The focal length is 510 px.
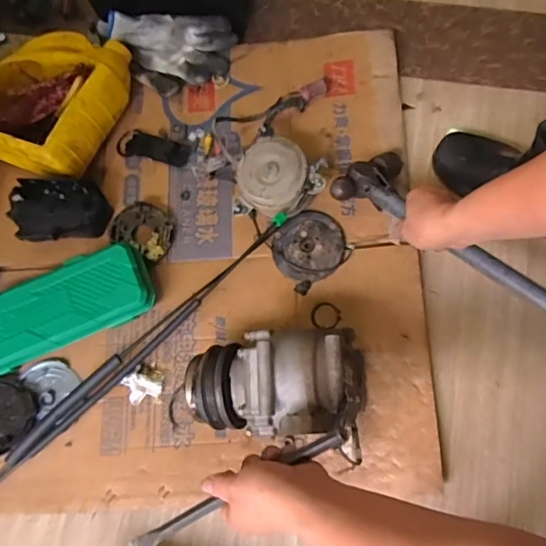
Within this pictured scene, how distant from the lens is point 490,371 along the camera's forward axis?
659mm

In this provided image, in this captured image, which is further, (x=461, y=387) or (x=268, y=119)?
(x=268, y=119)

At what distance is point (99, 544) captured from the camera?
2.186 feet

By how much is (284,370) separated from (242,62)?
52.2 cm

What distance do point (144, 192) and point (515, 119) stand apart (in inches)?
23.14

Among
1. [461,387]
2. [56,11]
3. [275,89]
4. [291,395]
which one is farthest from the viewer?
[56,11]

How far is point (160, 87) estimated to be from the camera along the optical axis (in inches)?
33.14

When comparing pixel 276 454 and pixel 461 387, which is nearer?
pixel 276 454

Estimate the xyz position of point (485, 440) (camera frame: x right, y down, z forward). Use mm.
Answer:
(277, 219, 642)

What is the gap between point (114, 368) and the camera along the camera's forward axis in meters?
0.70

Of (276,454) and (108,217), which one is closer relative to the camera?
(276,454)

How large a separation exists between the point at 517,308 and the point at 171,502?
53.0 cm

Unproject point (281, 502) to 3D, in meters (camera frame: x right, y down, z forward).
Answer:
(0.007, 0.179, 0.393)

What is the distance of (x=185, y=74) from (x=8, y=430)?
22.64 inches

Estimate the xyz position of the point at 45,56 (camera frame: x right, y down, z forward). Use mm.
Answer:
(-339, -324, 812)

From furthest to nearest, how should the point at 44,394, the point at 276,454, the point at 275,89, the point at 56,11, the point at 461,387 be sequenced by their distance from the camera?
the point at 56,11 → the point at 275,89 → the point at 44,394 → the point at 461,387 → the point at 276,454

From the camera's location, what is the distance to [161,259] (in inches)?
30.21

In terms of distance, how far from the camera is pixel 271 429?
571mm

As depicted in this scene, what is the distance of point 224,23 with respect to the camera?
82.5 cm

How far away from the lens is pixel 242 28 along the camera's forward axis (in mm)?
870

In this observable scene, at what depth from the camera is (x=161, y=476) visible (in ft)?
2.20

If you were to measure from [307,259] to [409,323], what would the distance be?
6.59 inches

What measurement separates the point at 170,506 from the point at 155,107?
0.59m
